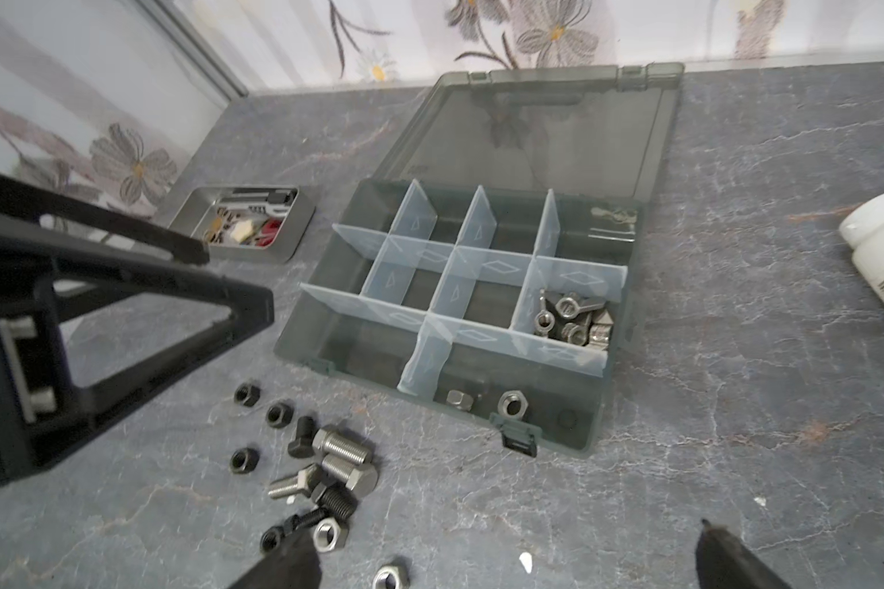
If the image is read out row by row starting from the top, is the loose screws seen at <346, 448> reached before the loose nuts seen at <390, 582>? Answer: yes
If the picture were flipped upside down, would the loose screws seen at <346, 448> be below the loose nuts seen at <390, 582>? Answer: yes
